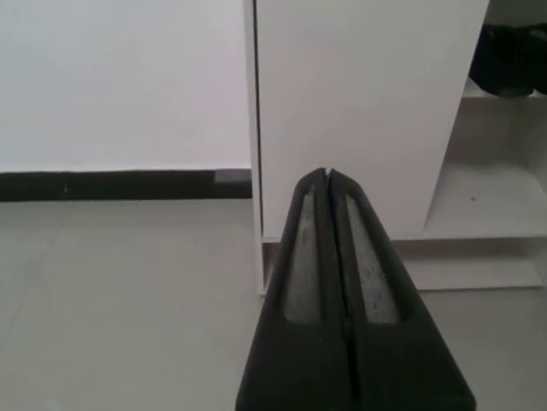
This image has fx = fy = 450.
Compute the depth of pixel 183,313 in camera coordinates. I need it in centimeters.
70.3 centimeters
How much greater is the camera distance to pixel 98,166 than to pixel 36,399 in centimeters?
22.6 centimeters
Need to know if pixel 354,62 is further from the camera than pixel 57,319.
no
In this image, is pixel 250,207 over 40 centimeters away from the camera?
yes
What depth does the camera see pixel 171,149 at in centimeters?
81.9 centimeters
